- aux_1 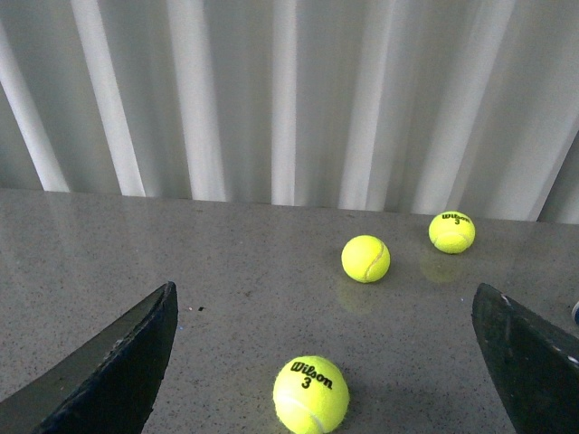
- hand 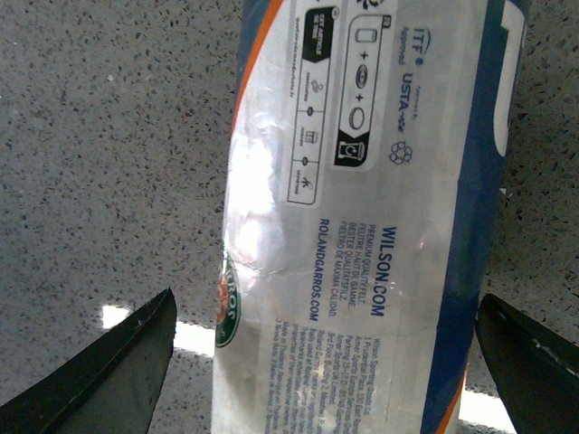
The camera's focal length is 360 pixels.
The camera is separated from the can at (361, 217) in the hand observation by 75 mm.
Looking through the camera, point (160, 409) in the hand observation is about 186 mm away.
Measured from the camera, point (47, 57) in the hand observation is 184 mm away.
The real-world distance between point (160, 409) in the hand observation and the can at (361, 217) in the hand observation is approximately 170 mm.
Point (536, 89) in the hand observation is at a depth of 123 mm.
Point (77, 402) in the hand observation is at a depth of 62 mm.
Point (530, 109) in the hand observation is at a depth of 124 mm.
